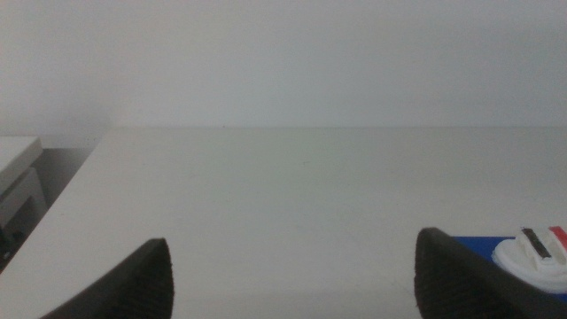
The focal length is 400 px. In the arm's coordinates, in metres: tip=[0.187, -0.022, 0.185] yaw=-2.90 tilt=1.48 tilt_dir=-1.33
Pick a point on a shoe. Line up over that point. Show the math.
Shoe: at (536, 258)
Going straight down, the gripper lands: below the image
Gap right in the image: about 0.229 m
Gap up in the image: about 0.190 m
Image right, in the arm's axes = (cos(yaw), sin(yaw)) = (cos(-2.90), sin(-2.90)) = (-0.971, -0.239)
Image up, in the arm's axes = (-sin(yaw), cos(yaw)) = (0.239, -0.971)
Move = gap right * image right + gap up * image up = 0.229 * (-0.971, -0.239) + 0.190 * (0.239, -0.971) = (-0.177, -0.239) m
Goal = tip + move = (0.187, -0.022) + (-0.177, -0.239) = (0.010, -0.261) m
Distance to move = sqrt((-0.177)^2 + (-0.239)^2) = 0.297 m
Lined up before the move (within 0.02 m)? 0.297 >= 0.02, so no
